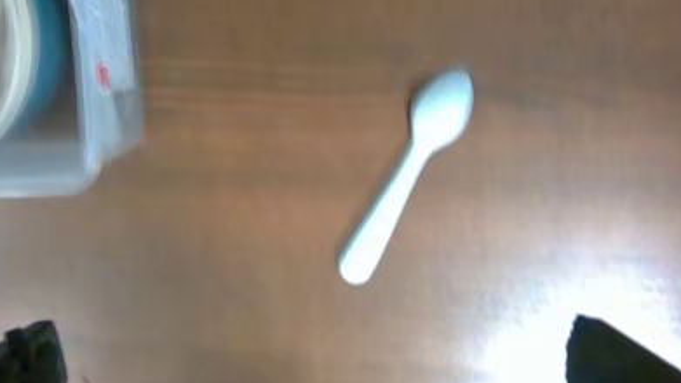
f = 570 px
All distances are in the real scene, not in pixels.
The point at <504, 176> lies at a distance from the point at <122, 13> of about 10.4 inches.
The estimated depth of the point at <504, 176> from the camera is 14.9 inches.
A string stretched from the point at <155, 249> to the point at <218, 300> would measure 2.3 inches.
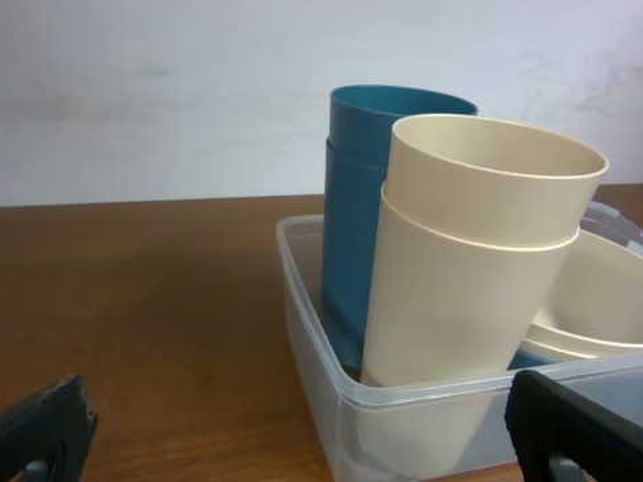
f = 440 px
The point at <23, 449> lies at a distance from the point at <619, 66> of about 32.8 inches.
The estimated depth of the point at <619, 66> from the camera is 26.3 inches.
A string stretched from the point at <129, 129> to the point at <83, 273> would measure 8.1 inches.
